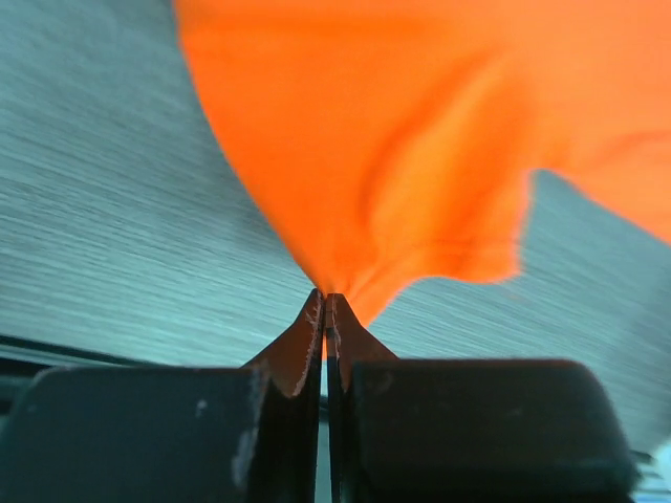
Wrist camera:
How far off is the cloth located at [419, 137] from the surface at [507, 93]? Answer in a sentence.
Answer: In the real scene, the surface at [507, 93] and the cloth located at [419, 137] are separated by 5.2 cm, point to point.
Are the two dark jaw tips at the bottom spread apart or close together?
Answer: The jaw tips are close together.
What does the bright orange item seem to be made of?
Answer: Soft fabric
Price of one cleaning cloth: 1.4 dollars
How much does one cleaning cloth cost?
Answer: 1.4 dollars
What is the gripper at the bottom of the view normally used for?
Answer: It is used for grasping and moving objects.
